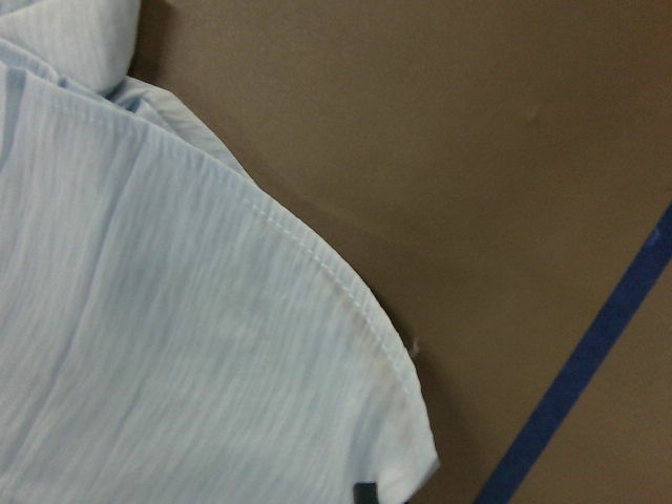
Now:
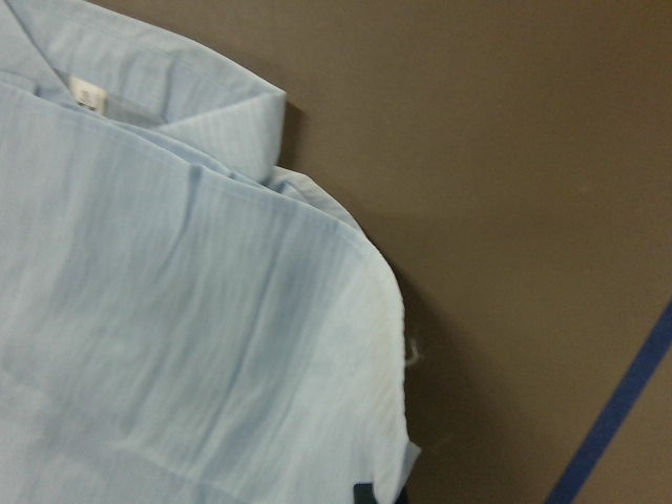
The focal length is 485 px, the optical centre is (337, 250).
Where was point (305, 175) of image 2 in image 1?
[169, 92]
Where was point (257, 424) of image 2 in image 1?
[89, 421]
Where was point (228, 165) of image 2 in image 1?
[59, 68]
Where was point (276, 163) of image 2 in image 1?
[128, 71]
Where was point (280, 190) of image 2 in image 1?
[133, 108]
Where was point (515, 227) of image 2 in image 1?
[436, 172]
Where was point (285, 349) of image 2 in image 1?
[128, 322]
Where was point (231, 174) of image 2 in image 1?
[62, 81]
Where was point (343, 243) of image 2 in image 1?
[212, 184]
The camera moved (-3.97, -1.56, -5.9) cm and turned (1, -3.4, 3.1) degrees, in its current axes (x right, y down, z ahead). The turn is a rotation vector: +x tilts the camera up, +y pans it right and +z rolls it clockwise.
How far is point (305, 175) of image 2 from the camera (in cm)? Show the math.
Same point in image 1: (169, 92)
Lens distortion: small
Corrected for the turn = (169, 92) rotated by (-1, 3.4, -3.1) degrees = (194, 112)
Disparity in x = 194 - 305 = -111 px
Pixels from centre = 194 - 337 = -143 px
Depth = (focal length * move right - pixels from centre * move ahead) / disparity = (485 * (-3.97) - (-143) * (-5.9)) / (-111) = (-1925.45 - 843.7) / (-111) = -2769.15 / (-111) = 24.9 cm
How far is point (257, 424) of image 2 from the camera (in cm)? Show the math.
Same point in image 1: (89, 421)
Lens distortion: small
Corrected for the turn = (89, 421) rotated by (-1, 3.4, -3.1) degrees = (132, 438)
Disparity in x = 132 - 257 = -125 px
Pixels from centre = 132 - 337 = -205 px
Depth = (focal length * move right - pixels from centre * move ahead) / disparity = (485 * (-3.97) - (-205) * (-5.9)) / (-125) = (-1925.45 - 1209.5) / (-125) = -3134.95 / (-125) = 25.1 cm
